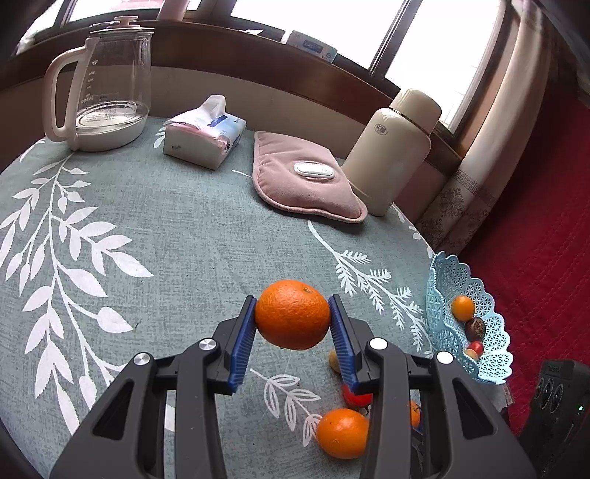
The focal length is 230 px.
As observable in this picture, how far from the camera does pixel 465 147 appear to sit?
729mm

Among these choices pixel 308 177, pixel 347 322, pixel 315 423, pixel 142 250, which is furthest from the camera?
pixel 308 177

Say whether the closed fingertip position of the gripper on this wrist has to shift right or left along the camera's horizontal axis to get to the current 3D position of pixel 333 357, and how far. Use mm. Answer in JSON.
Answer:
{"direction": "right", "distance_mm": 32}

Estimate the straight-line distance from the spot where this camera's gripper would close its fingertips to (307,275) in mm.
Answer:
94

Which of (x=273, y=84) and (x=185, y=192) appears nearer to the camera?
(x=185, y=192)

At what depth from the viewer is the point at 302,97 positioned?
0.475 m

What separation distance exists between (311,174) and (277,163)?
0.171 ft

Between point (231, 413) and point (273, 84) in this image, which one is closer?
point (231, 413)

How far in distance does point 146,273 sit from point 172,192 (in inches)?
4.22

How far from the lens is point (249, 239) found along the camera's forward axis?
0.225 m

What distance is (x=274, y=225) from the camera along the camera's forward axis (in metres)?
0.253

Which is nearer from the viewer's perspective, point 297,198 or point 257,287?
point 257,287

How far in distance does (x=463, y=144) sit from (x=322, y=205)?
3.119 ft

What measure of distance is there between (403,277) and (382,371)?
263mm

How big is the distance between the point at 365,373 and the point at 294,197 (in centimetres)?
23.8

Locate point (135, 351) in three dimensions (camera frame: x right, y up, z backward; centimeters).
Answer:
(-10.3, -7.1, -11.1)

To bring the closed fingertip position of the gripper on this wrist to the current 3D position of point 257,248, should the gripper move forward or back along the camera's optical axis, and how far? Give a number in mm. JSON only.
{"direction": "forward", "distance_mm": 91}

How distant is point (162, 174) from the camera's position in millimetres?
235

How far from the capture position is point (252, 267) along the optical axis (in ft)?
0.669

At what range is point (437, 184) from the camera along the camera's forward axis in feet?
2.701

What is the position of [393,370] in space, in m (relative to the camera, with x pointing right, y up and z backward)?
(0.034, -0.043, -0.063)

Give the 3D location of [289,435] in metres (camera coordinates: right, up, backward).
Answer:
(-0.002, -0.129, -0.112)

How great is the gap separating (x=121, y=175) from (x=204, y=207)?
0.399ft

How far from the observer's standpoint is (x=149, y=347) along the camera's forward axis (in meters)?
0.118

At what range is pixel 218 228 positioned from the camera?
217 millimetres

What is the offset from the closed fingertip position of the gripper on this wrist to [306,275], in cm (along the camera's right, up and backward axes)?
(1.4, 0.4, -9.3)

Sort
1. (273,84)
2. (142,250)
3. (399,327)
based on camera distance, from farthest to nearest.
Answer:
(273,84)
(399,327)
(142,250)
